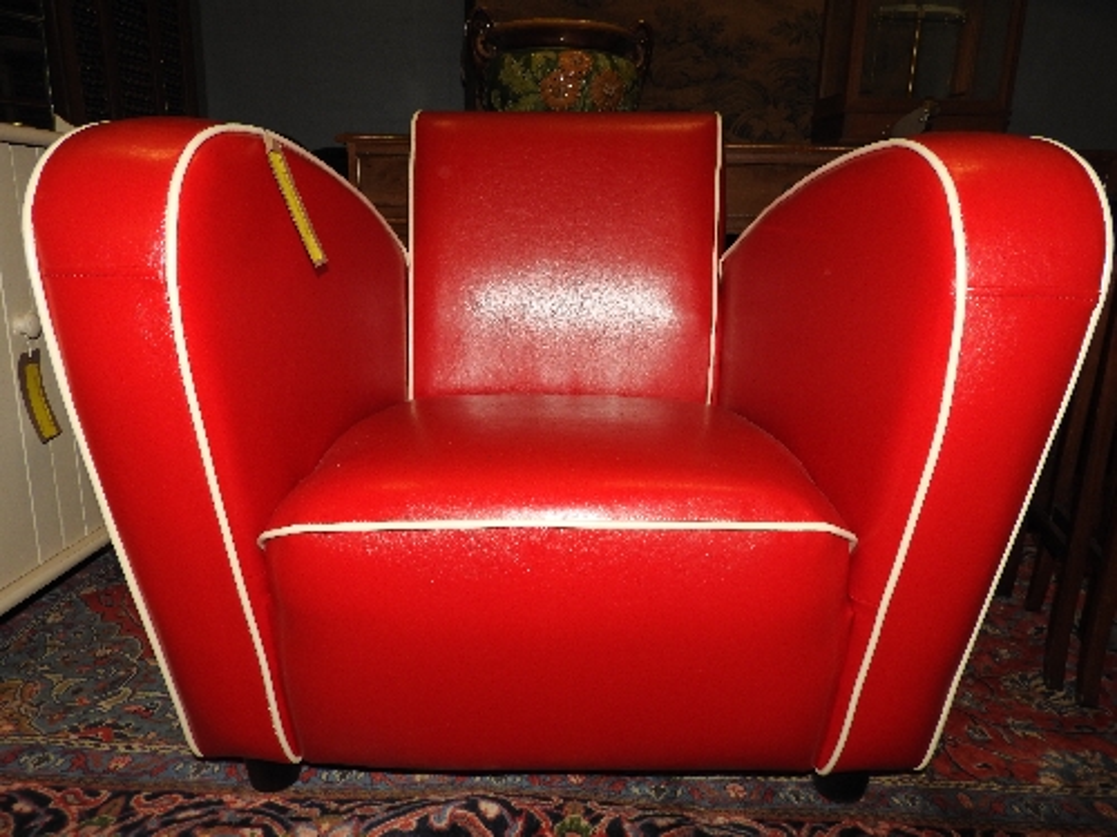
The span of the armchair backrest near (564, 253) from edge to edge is 0.420 metres.
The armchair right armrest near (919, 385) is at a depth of 0.897 metres.
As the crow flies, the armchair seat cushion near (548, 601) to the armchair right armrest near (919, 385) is 0.382 metres.
